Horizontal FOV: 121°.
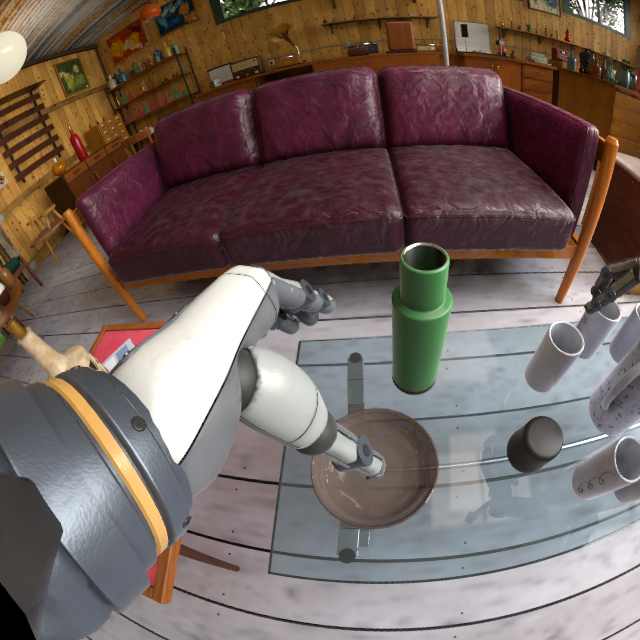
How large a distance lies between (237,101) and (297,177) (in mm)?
539

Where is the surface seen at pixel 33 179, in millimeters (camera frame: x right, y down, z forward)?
(-3811, -1869, 2398)

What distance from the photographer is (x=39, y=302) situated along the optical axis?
1.946m

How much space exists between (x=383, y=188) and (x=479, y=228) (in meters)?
0.307

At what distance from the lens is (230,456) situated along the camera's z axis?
0.838 m

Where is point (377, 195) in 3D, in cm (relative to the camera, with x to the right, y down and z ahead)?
(16.7, -36.1, 81.4)

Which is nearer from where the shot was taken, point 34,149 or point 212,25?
point 34,149

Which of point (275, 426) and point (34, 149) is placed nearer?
point (275, 426)

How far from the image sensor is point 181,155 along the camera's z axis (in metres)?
1.193

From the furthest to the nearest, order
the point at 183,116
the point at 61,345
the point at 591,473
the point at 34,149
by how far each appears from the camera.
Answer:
the point at 34,149
the point at 61,345
the point at 183,116
the point at 591,473

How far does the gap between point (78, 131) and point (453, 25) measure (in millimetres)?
5784

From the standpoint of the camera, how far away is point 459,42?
8.790ft

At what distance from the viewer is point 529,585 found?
0.413 metres

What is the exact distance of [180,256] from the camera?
0.944 metres

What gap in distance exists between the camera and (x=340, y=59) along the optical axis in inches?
67.31

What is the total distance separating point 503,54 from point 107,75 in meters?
6.396

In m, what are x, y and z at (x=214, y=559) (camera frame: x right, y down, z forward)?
(-0.253, 0.575, 0.534)

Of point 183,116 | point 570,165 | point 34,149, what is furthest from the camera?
point 34,149

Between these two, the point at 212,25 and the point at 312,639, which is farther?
the point at 212,25

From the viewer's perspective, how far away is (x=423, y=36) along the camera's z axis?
275.0cm

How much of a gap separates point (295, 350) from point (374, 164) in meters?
0.727

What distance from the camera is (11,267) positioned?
1.786 metres

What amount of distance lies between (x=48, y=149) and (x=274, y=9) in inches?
147.65
